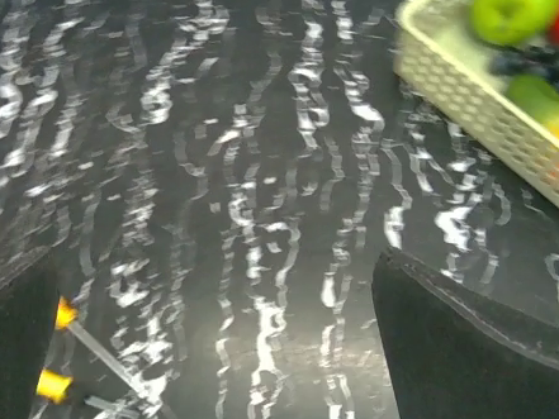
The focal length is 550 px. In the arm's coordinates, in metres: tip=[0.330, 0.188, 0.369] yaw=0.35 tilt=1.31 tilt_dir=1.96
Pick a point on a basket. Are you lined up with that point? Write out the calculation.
Basket: pixel (493, 138)
Going straight down, the gripper lands at: (270, 381)
Error right in the image ~ 0.218 m
Error up in the image ~ 0.206 m
Image right, in the arm's axes = (cos(yaw), sin(yaw)) = (cos(0.35), sin(0.35)) = (0.939, 0.343)
Image up, in the arm's axes = (-sin(yaw), cos(yaw)) = (-0.343, 0.939)
Move = error right * image right + error up * image up = 0.218 * (0.939, 0.343) + 0.206 * (-0.343, 0.939) = (0.134, 0.268) m
Goal = tip + move = (0.330, 0.188) + (0.134, 0.268) = (0.464, 0.456) m
Distance to move = sqrt(0.134**2 + 0.268**2) = 0.300 m
Lined up (within 0.02 m)? 0.300 >= 0.02, so no
